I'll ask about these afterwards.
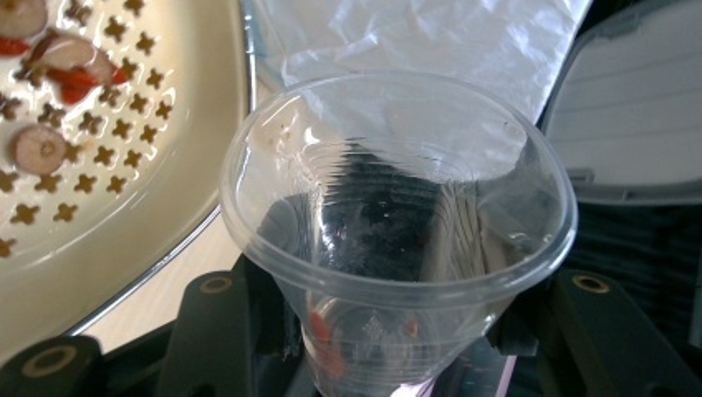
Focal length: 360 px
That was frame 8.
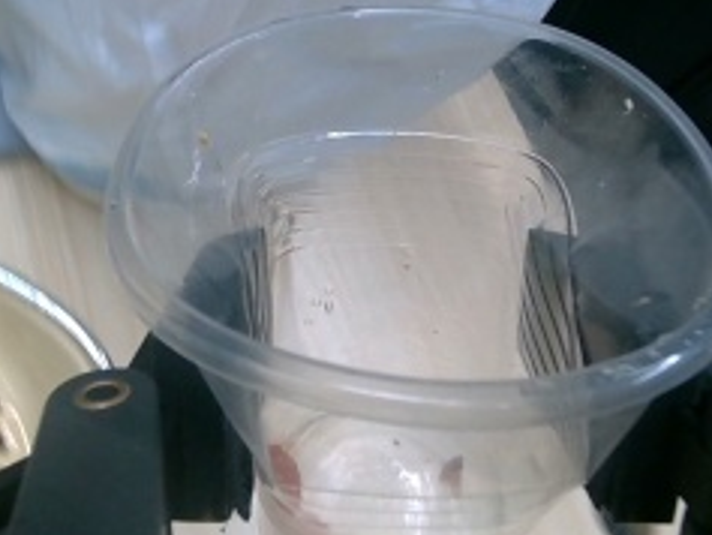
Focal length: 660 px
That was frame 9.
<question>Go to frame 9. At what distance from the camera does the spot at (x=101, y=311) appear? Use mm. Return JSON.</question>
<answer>{"estimate_mm": 305}</answer>
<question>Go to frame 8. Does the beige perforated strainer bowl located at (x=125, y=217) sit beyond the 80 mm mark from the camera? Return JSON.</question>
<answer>{"estimate": true}</answer>
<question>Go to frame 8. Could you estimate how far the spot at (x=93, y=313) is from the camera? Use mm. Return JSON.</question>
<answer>{"estimate_mm": 125}</answer>
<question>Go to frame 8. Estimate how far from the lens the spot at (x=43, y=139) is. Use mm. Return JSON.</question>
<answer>{"estimate_mm": 116}</answer>
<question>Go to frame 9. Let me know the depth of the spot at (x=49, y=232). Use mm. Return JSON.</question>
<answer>{"estimate_mm": 311}</answer>
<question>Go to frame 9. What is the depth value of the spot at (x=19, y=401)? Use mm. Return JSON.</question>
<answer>{"estimate_mm": 176}</answer>
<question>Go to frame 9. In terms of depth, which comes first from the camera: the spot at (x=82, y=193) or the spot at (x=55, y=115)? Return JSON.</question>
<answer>{"estimate": "spot at (x=55, y=115)"}</answer>
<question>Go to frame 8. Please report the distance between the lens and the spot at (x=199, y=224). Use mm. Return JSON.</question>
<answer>{"estimate_mm": 156}</answer>
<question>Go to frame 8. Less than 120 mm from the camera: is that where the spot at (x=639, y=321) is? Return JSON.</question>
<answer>{"estimate": true}</answer>
